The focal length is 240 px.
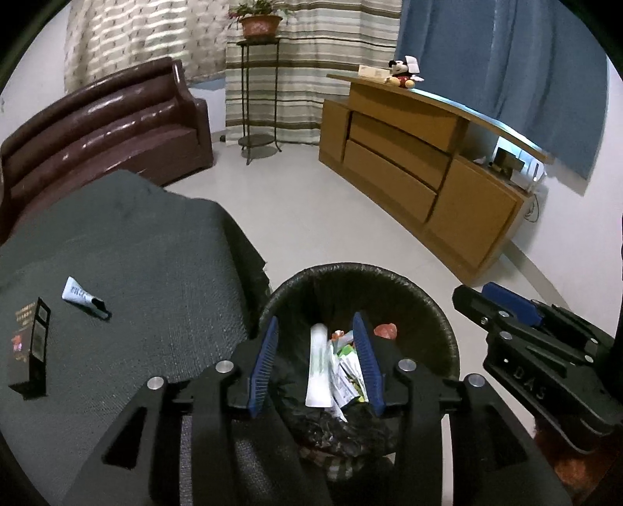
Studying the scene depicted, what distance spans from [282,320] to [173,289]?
14.8 cm

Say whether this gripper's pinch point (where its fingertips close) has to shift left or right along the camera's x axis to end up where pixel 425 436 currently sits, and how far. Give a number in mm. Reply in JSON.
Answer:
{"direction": "right", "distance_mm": 29}

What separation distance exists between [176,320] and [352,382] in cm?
24.3

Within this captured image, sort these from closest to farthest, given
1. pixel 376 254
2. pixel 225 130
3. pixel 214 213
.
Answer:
pixel 214 213 < pixel 376 254 < pixel 225 130

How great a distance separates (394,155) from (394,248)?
0.456m

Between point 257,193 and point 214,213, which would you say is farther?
point 257,193

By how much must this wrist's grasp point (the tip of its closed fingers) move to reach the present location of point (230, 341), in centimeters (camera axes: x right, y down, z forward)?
(-5.1, 1.3, 0.3)

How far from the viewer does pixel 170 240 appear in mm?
189

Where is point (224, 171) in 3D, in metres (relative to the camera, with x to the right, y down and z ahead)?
(-0.644, -0.644, 1.524)

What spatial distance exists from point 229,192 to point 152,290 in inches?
51.91

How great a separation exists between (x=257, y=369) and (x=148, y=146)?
167.3 centimetres

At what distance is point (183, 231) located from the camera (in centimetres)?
19.8

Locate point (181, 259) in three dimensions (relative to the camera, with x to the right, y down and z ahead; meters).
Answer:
(-0.110, -0.003, 0.175)

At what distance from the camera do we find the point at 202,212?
219 millimetres

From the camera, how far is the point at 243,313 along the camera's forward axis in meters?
0.158

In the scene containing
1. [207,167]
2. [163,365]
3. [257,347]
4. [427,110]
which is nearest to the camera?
[257,347]

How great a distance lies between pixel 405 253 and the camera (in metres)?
1.062

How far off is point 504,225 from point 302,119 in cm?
167.5

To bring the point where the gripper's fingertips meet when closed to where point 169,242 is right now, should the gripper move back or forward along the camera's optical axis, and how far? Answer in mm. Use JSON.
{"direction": "forward", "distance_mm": 57}

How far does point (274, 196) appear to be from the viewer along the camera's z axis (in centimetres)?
131.9

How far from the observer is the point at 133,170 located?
1110 mm

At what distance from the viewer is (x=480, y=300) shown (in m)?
0.124

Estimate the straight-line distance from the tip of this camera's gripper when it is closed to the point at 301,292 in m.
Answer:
0.175

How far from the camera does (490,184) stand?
660mm

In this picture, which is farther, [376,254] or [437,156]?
[376,254]

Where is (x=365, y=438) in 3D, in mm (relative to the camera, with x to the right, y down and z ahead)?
(47, 167, 178)
